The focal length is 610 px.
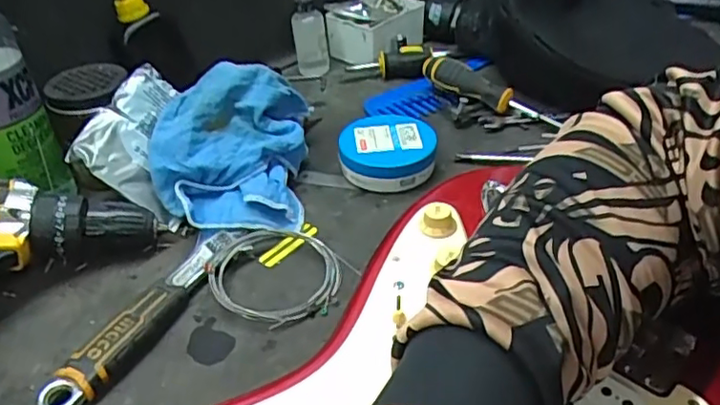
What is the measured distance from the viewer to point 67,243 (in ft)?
1.443

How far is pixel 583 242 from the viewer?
0.264 m

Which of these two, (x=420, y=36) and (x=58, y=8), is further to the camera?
(x=420, y=36)

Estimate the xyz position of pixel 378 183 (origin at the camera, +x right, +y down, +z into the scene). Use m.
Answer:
(0.015, -0.015, 0.510)

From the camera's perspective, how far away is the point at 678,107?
313 millimetres

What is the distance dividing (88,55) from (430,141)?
313mm

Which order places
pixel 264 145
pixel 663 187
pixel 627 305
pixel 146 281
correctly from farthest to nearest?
pixel 264 145 → pixel 146 281 → pixel 663 187 → pixel 627 305

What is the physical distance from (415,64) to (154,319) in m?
0.403

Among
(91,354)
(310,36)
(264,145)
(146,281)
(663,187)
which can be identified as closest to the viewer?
(663,187)

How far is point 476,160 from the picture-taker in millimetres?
544

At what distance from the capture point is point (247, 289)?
0.434 meters

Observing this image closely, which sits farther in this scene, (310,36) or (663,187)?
(310,36)

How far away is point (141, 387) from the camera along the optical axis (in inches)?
14.72

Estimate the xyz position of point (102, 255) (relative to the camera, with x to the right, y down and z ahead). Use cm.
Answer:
(-19.2, 4.0, 45.9)

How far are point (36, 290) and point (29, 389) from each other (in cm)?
9.8

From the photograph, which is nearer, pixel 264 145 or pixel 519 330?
pixel 519 330

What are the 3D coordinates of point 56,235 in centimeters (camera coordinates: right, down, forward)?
(-21.6, 2.3, 43.7)

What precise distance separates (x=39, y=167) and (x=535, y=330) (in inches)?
16.36

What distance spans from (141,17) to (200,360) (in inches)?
13.29

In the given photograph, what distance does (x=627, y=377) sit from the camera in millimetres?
305

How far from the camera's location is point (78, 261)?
1.529ft

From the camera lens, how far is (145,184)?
493 mm

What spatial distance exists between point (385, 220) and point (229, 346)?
0.527 ft
